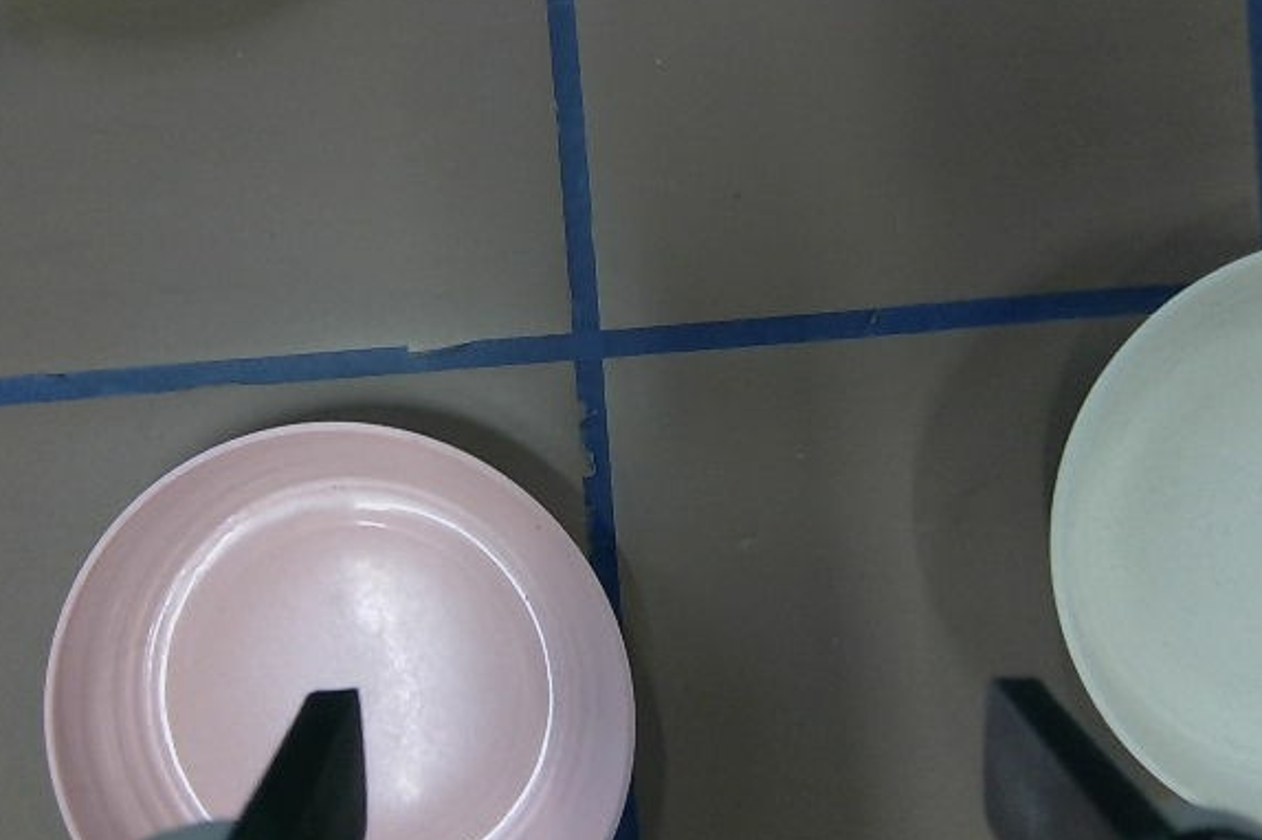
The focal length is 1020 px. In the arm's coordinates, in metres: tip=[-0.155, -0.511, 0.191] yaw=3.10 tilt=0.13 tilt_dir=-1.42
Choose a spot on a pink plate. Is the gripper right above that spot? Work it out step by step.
Pink plate: pixel (311, 557)
Going straight down, the gripper lands at: (644, 510)
Error right in the picture ≈ -0.120 m
Error up in the picture ≈ -0.015 m
Picture right, in the arm's axes = (cos(yaw), sin(yaw)) = (cos(3.10), sin(3.10)) = (-0.999, 0.042)
Picture up, in the arm's axes = (-sin(yaw), cos(yaw)) = (-0.042, -0.999)
Move = error right * picture right + error up * picture up = -0.120 * (-0.999, 0.042) + (-0.015) * (-0.042, -0.999) = (0.121, 0.010) m
New position = tip + move = (-0.155, -0.511) + (0.121, 0.010) = (-0.034, -0.501) m
Length of the move = sqrt(0.121^2 + 0.010^2) = 0.121 m
Lined up (within 0.02 m)? 0.121 >= 0.02, so no
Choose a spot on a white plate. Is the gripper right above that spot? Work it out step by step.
White plate: pixel (1170, 482)
Going straight down, the gripper lands at: (644, 510)
Error right in the picture ≈ 0.181 m
Error up in the picture ≈ 0.008 m
Picture right, in the arm's axes = (cos(yaw), sin(yaw)) = (cos(3.10), sin(3.10)) = (-0.999, 0.042)
Picture up, in the arm's axes = (-sin(yaw), cos(yaw)) = (-0.042, -0.999)
Move = error right * picture right + error up * picture up = 0.181 * (-0.999, 0.042) + 0.008 * (-0.042, -0.999) = (-0.181, 0.000) m
New position = tip + move = (-0.155, -0.511) + (-0.181, 0.000) = (-0.336, -0.511) m
Length of the move = sqrt((-0.181)^2 + 0.000^2) = 0.181 m
Lined up (within 0.02 m)? 0.181 >= 0.02, so no
